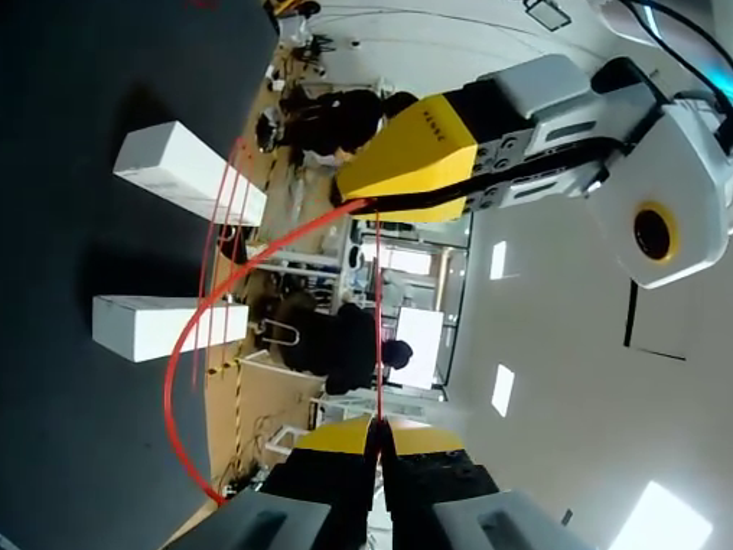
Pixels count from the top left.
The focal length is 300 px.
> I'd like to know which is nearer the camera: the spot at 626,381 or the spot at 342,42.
the spot at 626,381
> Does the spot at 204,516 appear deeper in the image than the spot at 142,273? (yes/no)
yes
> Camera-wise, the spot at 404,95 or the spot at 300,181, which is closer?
the spot at 404,95
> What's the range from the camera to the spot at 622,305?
approx. 5.0 feet
